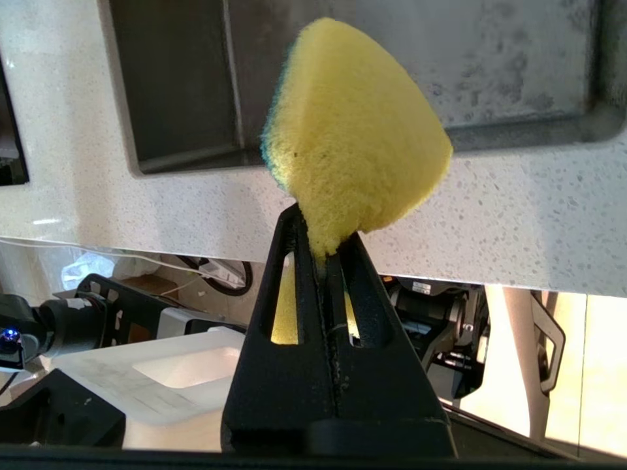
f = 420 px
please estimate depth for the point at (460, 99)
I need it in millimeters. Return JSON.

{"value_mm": 516}

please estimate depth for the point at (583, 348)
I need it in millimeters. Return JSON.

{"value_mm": 1186}

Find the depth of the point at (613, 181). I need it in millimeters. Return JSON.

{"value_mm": 282}

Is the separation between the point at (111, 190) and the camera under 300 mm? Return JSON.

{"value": false}

